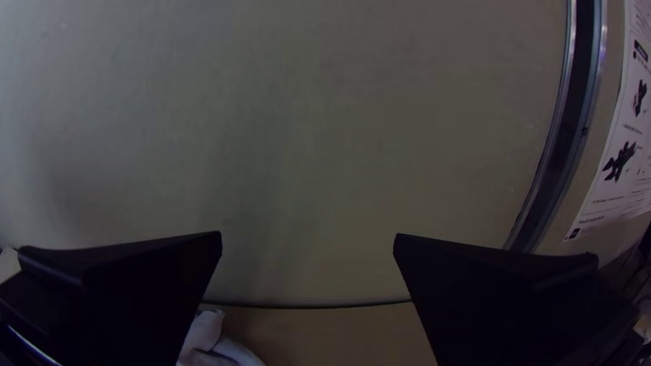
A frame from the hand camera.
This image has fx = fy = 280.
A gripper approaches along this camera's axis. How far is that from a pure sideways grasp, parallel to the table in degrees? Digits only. 32
